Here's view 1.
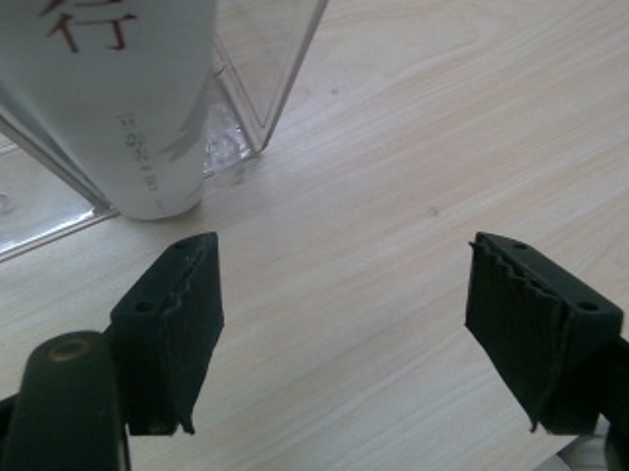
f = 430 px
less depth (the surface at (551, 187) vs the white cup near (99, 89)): the white cup near (99, 89)
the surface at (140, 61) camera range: 70mm
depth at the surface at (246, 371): 201mm
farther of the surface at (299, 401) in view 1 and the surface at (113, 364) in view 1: the surface at (299, 401) in view 1
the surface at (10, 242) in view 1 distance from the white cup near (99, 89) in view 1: 144mm
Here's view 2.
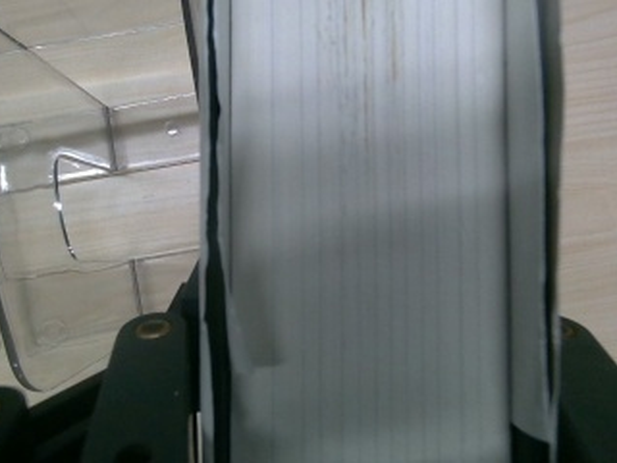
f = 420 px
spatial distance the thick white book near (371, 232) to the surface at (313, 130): 18mm
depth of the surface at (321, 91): 63mm
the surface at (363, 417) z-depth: 65mm
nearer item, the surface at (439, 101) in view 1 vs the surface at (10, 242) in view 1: the surface at (10, 242) in view 1
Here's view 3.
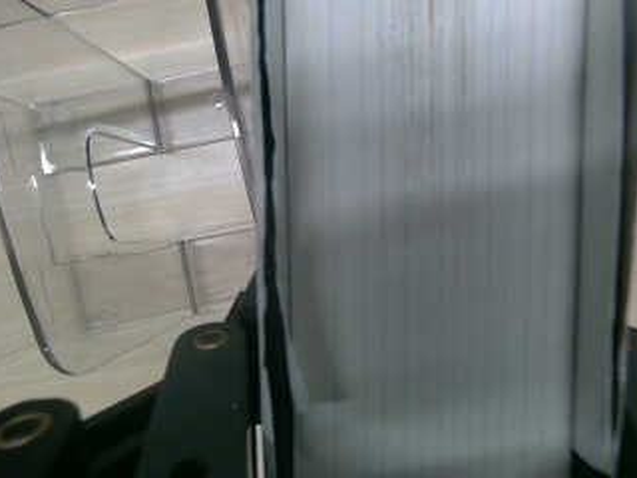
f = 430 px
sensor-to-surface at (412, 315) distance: 62mm
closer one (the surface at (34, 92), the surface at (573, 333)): the surface at (573, 333)
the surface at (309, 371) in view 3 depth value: 65mm
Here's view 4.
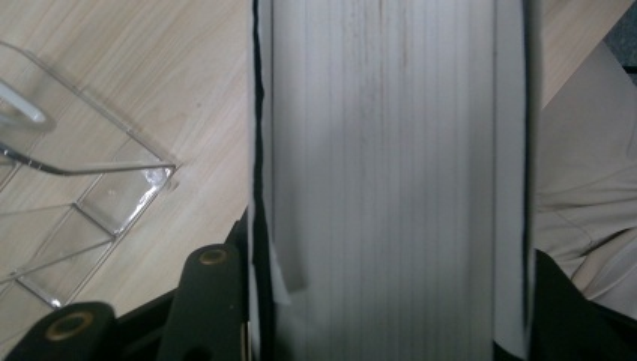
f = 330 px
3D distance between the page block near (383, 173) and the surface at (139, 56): 278mm
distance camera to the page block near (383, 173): 60mm
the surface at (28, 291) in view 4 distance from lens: 272mm
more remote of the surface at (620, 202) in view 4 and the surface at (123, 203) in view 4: the surface at (620, 202) in view 4
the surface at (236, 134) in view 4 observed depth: 274mm
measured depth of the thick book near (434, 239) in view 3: 60mm
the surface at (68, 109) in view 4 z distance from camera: 265mm
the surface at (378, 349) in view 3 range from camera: 63mm
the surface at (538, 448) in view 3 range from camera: 61mm
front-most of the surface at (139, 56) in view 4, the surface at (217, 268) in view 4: the surface at (217, 268) in view 4
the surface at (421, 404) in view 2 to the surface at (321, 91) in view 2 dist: 50mm
